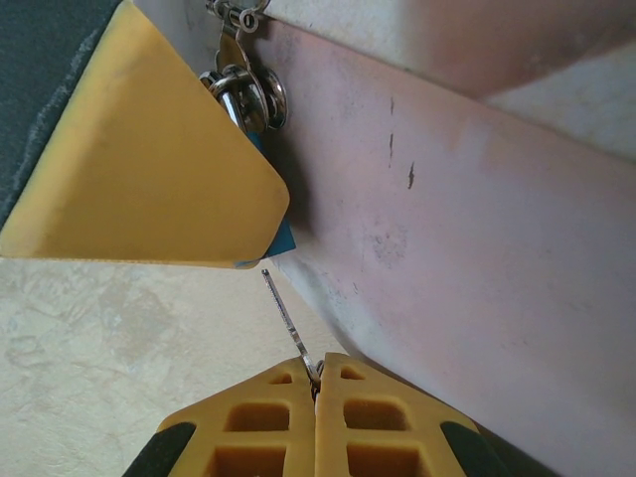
Quick sanity check: the surface at column 391, row 428 more than 0.06 meters out from the camera?

Yes

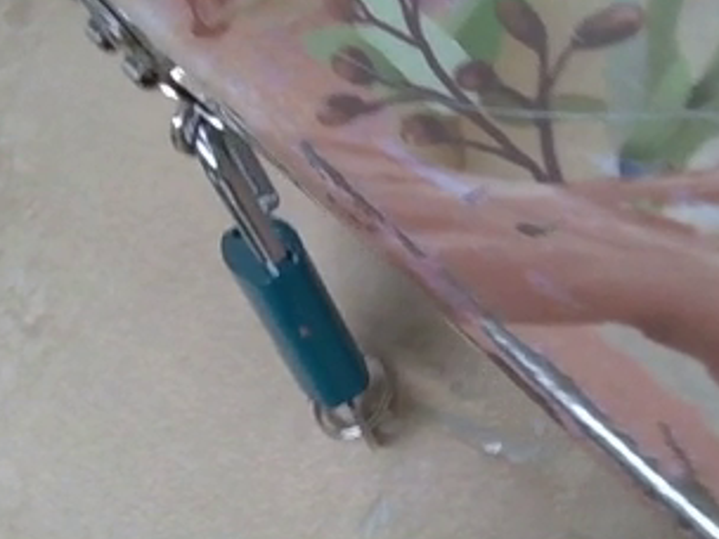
Quick sanity check: the surface at column 79, row 209 more than 0.53 meters out from the camera?

No

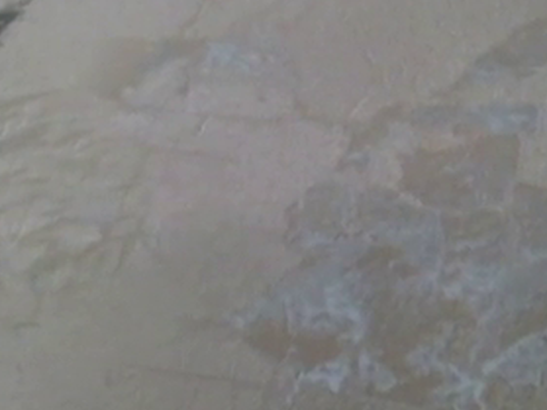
Quick sanity check: the surface at column 198, row 132 more than 0.14 meters out from the camera?

Yes

